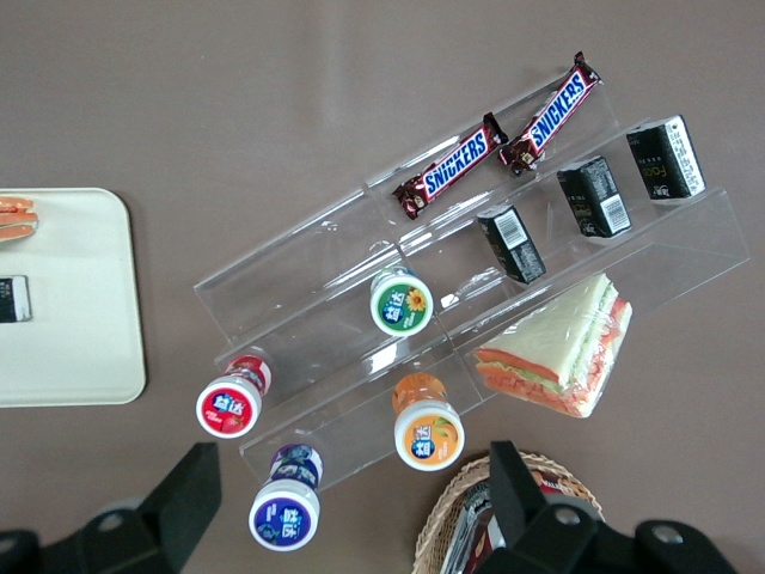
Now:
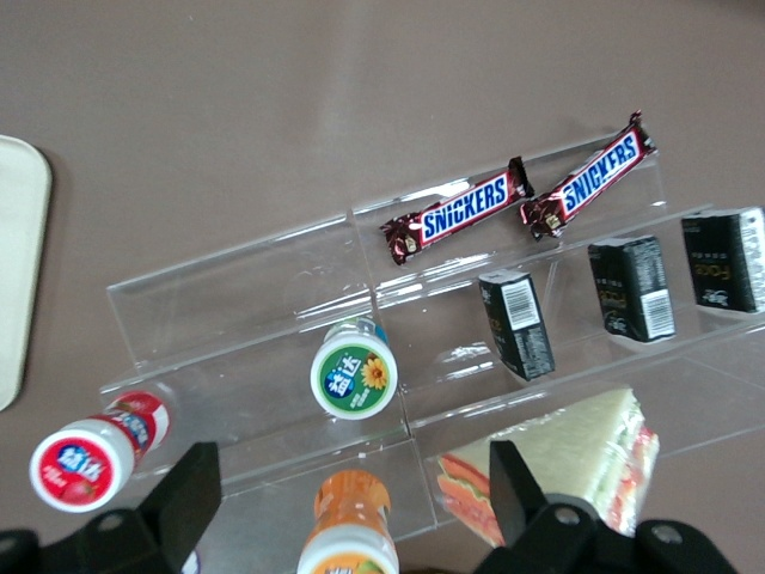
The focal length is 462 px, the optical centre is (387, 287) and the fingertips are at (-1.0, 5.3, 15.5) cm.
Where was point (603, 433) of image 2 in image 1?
[584, 306]
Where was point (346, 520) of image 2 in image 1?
[418, 400]
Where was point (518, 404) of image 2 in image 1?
[524, 302]
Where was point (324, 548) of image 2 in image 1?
[409, 416]
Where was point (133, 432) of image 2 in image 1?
[254, 380]
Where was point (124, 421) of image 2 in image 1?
[245, 374]
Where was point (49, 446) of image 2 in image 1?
[205, 397]
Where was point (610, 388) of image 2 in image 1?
[588, 275]
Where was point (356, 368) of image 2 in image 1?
[402, 299]
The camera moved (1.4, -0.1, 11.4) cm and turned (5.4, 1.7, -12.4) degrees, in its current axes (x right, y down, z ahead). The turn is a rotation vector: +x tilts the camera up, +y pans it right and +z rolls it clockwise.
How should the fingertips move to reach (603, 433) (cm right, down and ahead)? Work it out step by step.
In image 1: (584, 306)
Lens distortion: small
Corrected for the turn = (584, 306) rotated by (-5.4, -1.7, 12.4) degrees = (557, 390)
Shift in x = 557 - 603 = -46 px
Pixels from centre = 557 - 387 = 170 px
Depth = (focal length · move right - pixels from centre · move ahead) / shift = (462 · 1.4 - 170 · 11.4) / (-46) = (646.8 - 1938) / (-46) = -1291.2 / (-46) = 28.1 cm
Right of the camera = (x - centre x) · depth / focal length = (603 - 387) · 28.1 / 462 = 13.1 cm
Down from the camera = (y - centre y) · depth / focal length = (433 - 287) · 28.1 / 462 = 8.9 cm
From the fingertips = (right, down, depth) - fingertips = (13.1, 8.9, 28.1) - (-1.0, 5.3, 15.5) = (14.1, 3.6, 12.6) cm
Between the fingers? no
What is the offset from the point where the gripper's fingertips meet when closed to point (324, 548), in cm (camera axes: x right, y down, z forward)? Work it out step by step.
In image 1: (409, 416)
Lens distortion: small
Corrected for the turn = (409, 416) rotated by (-5.4, -1.7, 12.4) degrees = (362, 464)
Shift in y = 464 - 548 = -84 px
Pixels from centre = 464 - 287 = 177 px
Depth = (focal length · move down - pixels from centre · move ahead) / shift = (462 · (-0.1) - 177 · 11.4) / (-84) = (-46.2 - 2017.8) / (-84) = -2064 / (-84) = 24.6 cm
Right of the camera = (x - centre x) · depth / focal length = (324 - 387) · 24.6 / 462 = -3.4 cm
Down from the camera = (y - centre y) · depth / focal length = (548 - 287) · 24.6 / 462 = 13.9 cm
From the fingertips = (right, down, depth) - fingertips = (-3.4, 13.9, 24.6) - (-1.0, 5.3, 15.5) = (-2.4, 8.6, 9.1) cm
Between the fingers? no
